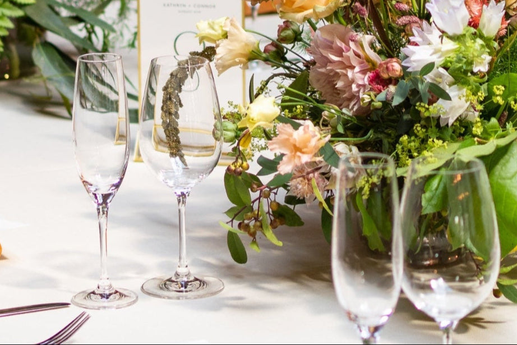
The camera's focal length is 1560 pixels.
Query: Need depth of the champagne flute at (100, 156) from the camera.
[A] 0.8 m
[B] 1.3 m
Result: B
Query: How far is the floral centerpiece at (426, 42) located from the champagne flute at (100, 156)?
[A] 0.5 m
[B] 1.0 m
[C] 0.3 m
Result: C
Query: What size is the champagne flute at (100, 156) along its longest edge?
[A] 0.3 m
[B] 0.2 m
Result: B
